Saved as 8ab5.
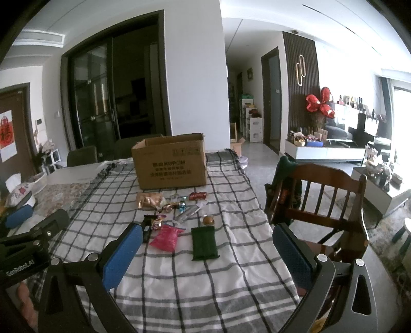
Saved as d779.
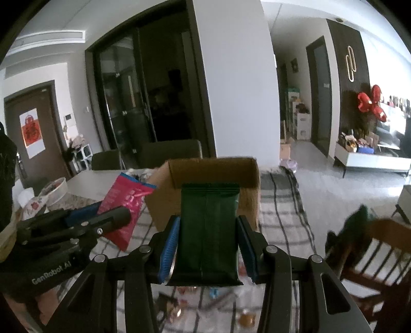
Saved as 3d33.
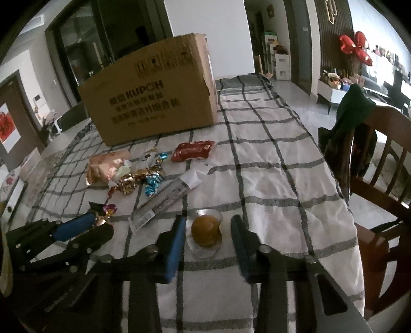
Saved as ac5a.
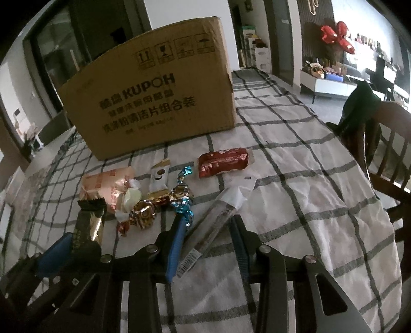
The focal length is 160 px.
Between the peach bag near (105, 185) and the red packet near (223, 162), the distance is 13.0 cm.
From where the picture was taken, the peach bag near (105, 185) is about 14.8 cm away.
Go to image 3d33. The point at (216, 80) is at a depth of 46.2 cm.
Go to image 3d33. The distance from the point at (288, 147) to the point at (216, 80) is 40.6 cm.
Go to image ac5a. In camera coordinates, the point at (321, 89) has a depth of 140.2 cm.
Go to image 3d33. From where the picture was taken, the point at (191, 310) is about 8.8 cm away.
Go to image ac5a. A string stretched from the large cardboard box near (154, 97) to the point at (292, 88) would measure 260.9 cm.
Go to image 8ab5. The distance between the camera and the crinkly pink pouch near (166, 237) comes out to 30.3 cm.
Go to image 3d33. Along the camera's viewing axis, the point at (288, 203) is 13.3 cm out.
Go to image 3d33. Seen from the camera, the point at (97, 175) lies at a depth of 19.1 cm.
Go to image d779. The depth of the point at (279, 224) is 35.4 cm.
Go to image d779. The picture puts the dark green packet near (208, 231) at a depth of 10.7 cm.
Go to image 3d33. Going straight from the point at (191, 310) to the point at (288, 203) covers 12.5 cm.
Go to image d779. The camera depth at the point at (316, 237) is 100.5 cm.
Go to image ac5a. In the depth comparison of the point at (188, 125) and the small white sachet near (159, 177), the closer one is the small white sachet near (159, 177).
